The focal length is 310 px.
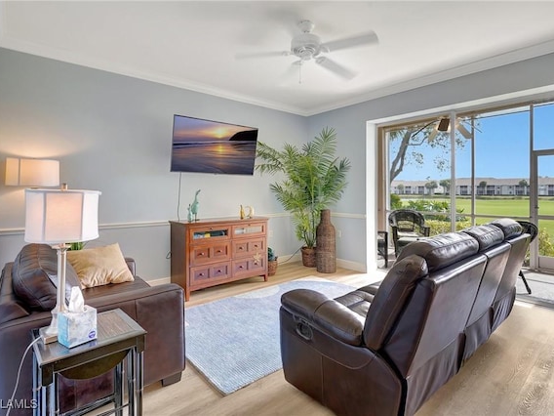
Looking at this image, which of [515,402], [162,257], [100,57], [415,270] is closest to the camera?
[415,270]

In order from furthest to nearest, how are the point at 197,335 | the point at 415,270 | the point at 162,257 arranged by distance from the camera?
the point at 162,257 > the point at 197,335 > the point at 415,270

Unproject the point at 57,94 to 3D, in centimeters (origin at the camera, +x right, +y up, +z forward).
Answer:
(-227, 118, 325)

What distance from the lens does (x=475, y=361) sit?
2.26 meters

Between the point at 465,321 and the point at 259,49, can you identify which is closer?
the point at 465,321

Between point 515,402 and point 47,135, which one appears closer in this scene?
point 515,402

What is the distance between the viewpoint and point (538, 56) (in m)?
3.09

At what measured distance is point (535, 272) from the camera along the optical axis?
431cm

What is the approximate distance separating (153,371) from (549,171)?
16.7ft

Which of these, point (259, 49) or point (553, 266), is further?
point (553, 266)

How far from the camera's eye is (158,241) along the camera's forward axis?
13.0 feet

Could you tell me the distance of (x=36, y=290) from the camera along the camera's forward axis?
1.55 m

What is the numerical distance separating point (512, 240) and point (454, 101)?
2258 millimetres

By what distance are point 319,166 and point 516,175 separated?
279 cm

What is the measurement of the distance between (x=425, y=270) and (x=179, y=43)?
2.96 meters

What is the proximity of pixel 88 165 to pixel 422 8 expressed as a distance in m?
3.56

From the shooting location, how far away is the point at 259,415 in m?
1.75

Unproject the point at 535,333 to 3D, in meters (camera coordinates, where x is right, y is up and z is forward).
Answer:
(2.27, -1.10, 2.68)

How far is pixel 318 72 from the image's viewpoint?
3.73m

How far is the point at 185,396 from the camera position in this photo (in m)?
1.94

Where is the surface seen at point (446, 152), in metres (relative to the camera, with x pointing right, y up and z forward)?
(2.41, 0.79, 4.37)

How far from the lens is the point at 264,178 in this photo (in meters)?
5.04

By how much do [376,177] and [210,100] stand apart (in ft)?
9.17
